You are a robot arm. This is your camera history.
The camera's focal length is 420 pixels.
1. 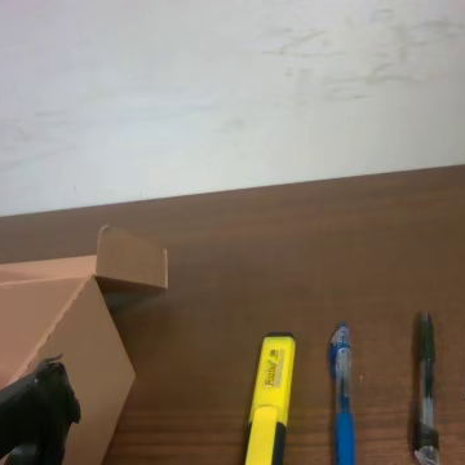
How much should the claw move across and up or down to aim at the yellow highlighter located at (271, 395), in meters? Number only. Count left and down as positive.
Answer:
0.006, 0.146
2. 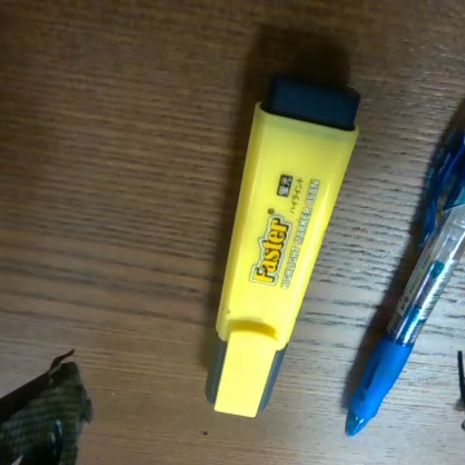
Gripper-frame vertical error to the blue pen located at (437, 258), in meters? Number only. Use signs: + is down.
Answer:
-0.012
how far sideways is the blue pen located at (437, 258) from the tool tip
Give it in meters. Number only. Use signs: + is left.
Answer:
-0.047
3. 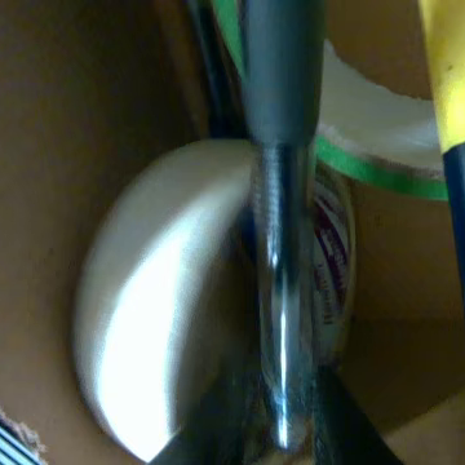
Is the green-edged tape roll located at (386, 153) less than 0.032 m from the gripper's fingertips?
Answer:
No.
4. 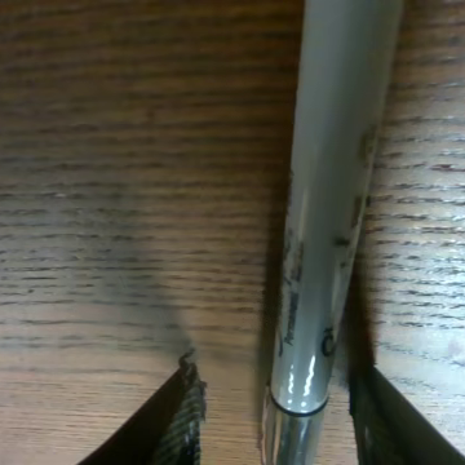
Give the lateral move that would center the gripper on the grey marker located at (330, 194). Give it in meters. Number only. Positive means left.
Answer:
-0.008
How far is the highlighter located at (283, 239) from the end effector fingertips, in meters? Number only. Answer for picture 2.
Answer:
0.039
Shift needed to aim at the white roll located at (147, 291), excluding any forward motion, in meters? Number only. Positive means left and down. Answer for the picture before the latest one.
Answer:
0.026, -0.026
